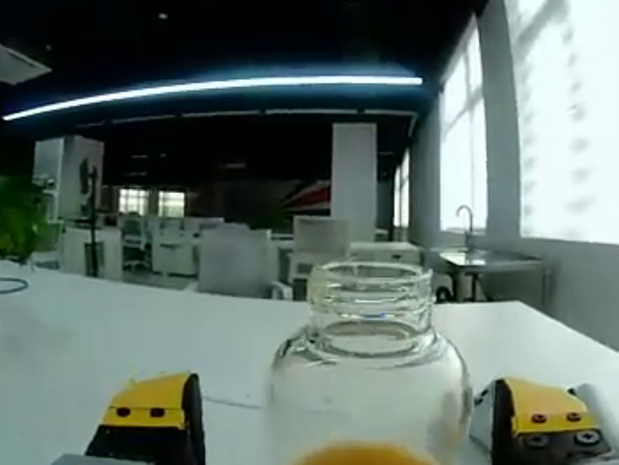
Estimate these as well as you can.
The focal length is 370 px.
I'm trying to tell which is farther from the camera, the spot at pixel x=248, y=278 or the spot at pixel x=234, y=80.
The spot at pixel x=234, y=80.
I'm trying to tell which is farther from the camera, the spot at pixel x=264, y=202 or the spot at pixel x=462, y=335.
The spot at pixel x=264, y=202.
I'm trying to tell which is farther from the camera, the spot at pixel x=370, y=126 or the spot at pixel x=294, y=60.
The spot at pixel x=370, y=126.
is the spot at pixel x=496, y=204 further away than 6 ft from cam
Yes.
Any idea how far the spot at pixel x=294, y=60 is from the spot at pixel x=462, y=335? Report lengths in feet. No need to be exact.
12 ft.
